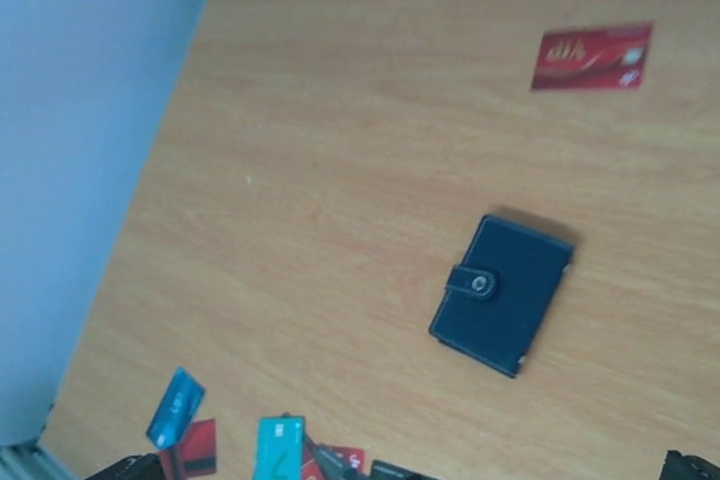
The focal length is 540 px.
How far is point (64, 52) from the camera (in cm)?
63.7
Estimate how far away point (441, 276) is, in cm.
44.3
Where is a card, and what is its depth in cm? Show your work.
Pixel: (592, 59)
Opposite edges: (538, 57), (647, 55)
Size in the image = √((647 − 538)² + (57 − 55)²) = 109 px
True size ≈ 8.3 cm
Depth = focal length × true size ÷ size in the image = 540 × 8.3 ÷ 109 = 41.1 cm
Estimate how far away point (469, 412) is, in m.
0.41
